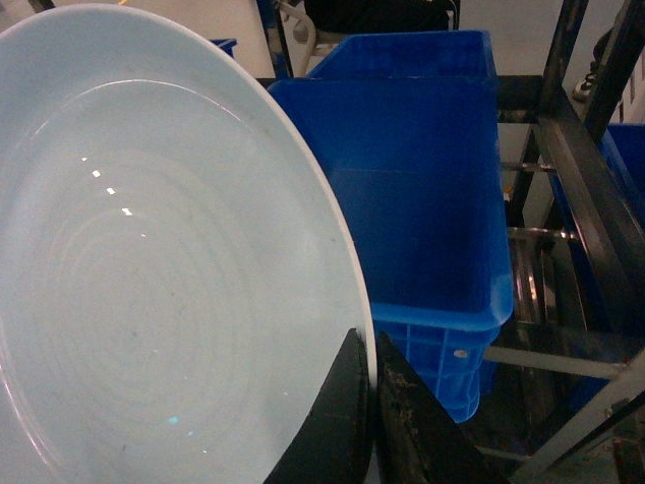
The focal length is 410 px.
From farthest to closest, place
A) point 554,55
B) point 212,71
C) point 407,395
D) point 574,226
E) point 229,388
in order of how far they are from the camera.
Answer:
point 554,55 → point 574,226 → point 229,388 → point 212,71 → point 407,395

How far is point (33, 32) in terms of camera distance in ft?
0.358

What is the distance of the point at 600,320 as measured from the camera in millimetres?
508

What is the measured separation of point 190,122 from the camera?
11.3 centimetres

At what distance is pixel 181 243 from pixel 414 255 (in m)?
0.476

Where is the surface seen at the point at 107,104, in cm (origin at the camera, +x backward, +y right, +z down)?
(-12.5, -6.5, -4.2)

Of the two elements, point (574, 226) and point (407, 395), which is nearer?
point (407, 395)

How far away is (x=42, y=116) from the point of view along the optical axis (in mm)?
131

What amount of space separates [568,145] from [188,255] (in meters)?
0.892

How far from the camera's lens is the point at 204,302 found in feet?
0.392

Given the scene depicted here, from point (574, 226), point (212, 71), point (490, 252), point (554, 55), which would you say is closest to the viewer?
point (212, 71)

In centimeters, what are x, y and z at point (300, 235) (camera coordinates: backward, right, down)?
(-10.1, -0.5, -0.2)

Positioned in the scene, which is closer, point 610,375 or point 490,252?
point 490,252

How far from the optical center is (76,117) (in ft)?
0.426

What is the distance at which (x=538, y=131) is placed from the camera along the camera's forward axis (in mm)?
944

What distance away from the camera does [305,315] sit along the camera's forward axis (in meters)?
0.104

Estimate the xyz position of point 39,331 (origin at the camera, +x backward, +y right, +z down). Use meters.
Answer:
(-0.144, -0.100, 0.032)

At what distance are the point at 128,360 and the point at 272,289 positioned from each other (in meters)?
0.062

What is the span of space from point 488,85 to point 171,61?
0.569m

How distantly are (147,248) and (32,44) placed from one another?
6.3cm

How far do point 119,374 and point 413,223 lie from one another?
0.525 metres

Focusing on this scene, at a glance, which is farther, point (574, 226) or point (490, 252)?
point (574, 226)

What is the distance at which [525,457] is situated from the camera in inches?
29.61
